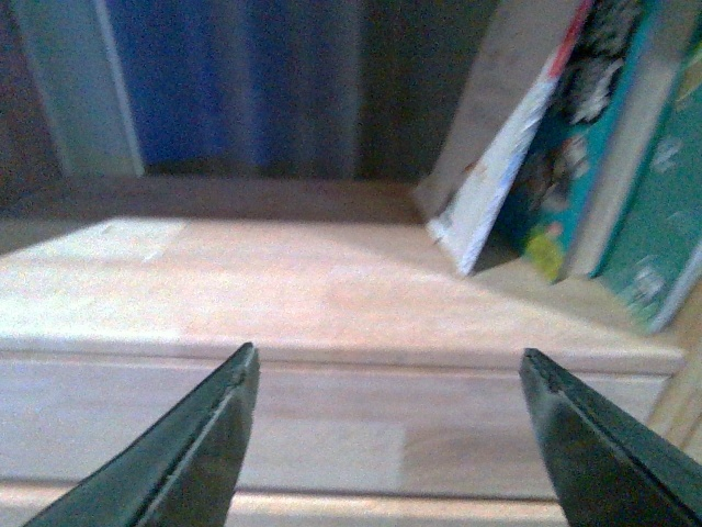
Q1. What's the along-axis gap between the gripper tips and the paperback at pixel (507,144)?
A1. Something like 23cm.

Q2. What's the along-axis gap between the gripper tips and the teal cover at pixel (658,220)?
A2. Something like 18cm.

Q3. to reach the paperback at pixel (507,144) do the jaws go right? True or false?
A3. True.

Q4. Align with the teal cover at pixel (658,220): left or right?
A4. I'd say right.

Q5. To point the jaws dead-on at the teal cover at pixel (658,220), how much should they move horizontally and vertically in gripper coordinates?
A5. Move 19cm to the right and 4cm down.

